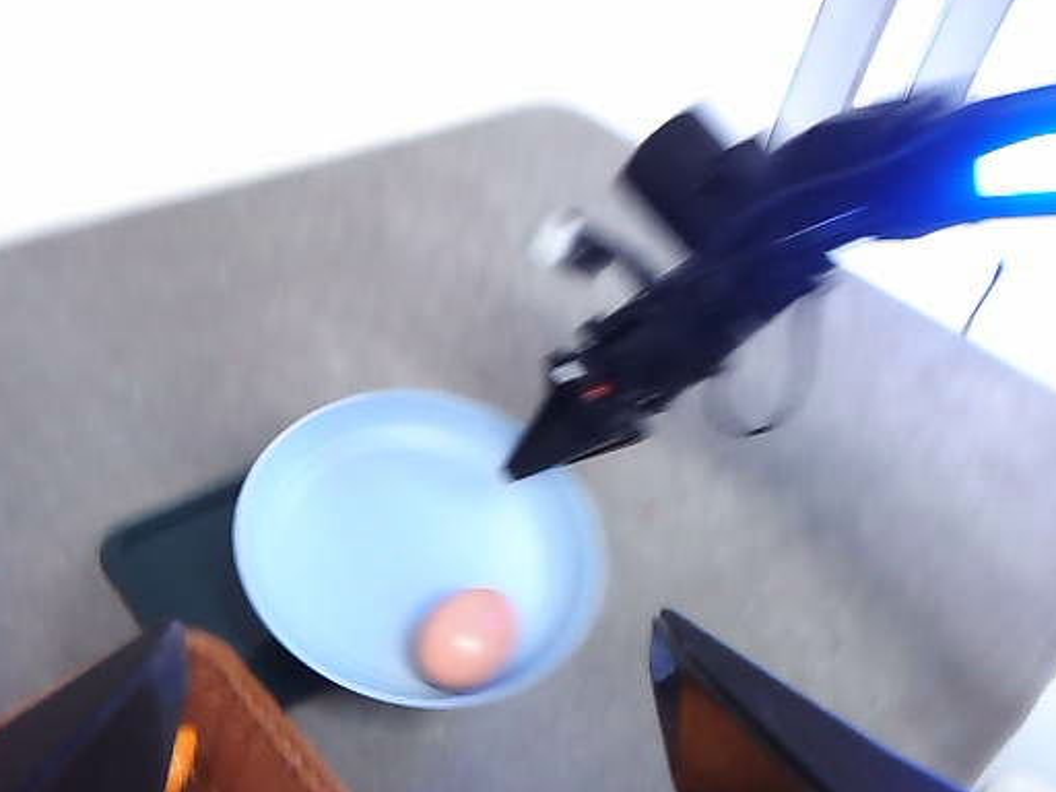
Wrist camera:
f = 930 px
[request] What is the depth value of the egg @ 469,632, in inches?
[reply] 21.1 in, roughly.
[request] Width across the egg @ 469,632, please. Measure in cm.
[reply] My estimate is 5.7 cm.
